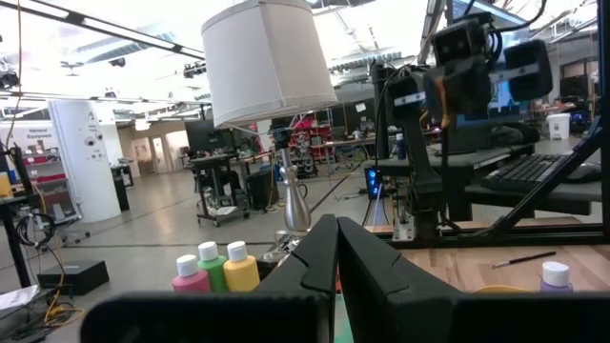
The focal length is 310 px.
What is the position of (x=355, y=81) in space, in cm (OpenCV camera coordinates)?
(69.5, -136.8, 453.9)

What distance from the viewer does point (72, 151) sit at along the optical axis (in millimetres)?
4032

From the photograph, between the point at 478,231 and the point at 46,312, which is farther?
the point at 46,312

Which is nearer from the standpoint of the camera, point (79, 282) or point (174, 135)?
point (79, 282)

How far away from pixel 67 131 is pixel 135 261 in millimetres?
2400

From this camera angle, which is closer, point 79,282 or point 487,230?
point 487,230

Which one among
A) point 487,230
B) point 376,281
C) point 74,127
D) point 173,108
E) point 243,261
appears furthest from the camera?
point 173,108

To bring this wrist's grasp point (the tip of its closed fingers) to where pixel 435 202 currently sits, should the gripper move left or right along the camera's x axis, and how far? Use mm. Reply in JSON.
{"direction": "right", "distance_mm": 234}

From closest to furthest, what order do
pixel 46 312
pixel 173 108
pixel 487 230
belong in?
pixel 487 230 < pixel 46 312 < pixel 173 108

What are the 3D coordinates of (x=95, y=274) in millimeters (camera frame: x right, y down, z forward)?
(-1798, 853, 2591)

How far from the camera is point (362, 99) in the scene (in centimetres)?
454.8

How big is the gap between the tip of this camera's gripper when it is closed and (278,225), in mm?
2907

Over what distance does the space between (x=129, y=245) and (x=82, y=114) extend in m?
2.106

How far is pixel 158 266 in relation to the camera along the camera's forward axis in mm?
2605

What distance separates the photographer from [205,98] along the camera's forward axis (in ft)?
16.315

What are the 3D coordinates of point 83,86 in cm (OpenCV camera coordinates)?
(-326.8, -128.5, 444.7)

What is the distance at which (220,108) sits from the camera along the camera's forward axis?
49.1 centimetres

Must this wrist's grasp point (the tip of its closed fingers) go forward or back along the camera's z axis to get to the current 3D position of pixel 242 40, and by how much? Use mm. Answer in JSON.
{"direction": "forward", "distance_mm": 347}

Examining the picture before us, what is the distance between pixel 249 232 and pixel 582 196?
8.627 ft

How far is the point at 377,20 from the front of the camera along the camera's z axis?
4.180m

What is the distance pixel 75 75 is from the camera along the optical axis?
4346 mm

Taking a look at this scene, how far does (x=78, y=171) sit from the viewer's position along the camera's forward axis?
407.3 centimetres

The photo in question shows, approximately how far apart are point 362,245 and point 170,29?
4380mm

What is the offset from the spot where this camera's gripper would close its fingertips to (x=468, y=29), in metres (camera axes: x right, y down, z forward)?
(0.162, -0.175, 0.218)

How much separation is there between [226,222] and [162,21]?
2.503 m

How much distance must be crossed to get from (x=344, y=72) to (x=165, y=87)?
2.785m

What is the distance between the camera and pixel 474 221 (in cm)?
62.3
